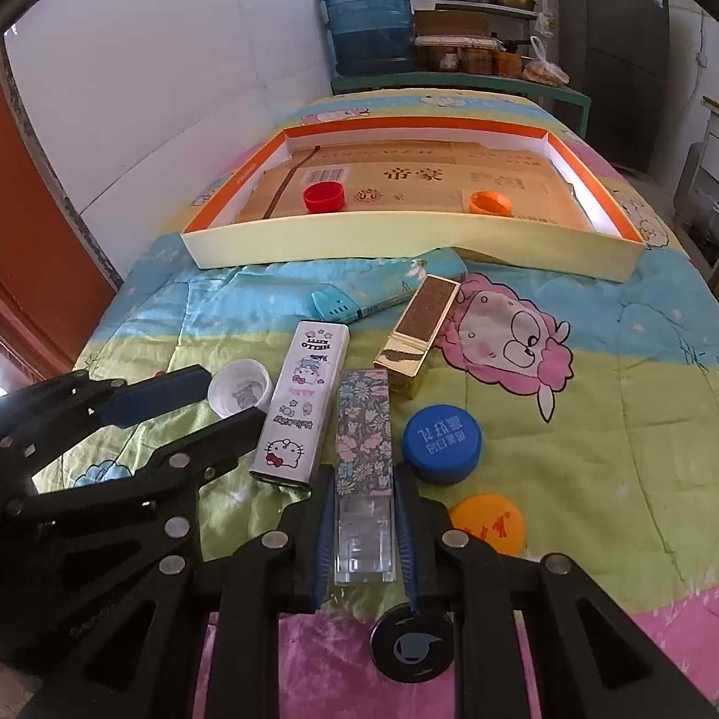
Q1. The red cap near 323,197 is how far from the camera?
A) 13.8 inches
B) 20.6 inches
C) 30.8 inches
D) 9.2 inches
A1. D)

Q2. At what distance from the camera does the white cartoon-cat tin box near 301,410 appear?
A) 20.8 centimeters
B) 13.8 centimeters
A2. B)

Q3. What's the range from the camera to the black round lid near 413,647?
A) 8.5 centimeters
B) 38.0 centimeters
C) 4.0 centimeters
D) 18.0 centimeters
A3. A)

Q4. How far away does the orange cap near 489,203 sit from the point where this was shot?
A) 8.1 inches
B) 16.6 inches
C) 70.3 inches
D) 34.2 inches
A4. A)

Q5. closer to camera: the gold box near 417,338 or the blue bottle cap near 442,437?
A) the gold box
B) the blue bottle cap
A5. B)

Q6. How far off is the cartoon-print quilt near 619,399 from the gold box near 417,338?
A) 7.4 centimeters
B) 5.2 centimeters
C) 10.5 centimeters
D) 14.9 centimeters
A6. C)

